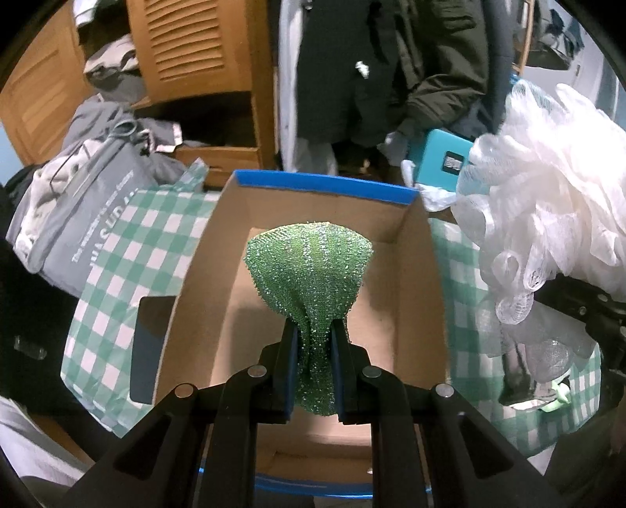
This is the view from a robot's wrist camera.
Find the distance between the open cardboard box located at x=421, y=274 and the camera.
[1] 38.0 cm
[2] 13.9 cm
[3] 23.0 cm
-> [3]
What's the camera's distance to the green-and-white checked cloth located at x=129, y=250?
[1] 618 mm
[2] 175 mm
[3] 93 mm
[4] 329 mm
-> [4]
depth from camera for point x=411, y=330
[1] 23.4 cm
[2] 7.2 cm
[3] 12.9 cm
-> [1]
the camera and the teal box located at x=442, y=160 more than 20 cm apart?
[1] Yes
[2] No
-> [1]
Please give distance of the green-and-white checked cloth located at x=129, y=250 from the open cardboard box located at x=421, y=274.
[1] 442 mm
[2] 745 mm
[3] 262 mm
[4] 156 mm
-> [1]
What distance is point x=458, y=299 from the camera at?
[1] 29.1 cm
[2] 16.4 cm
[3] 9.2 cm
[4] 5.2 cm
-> [1]
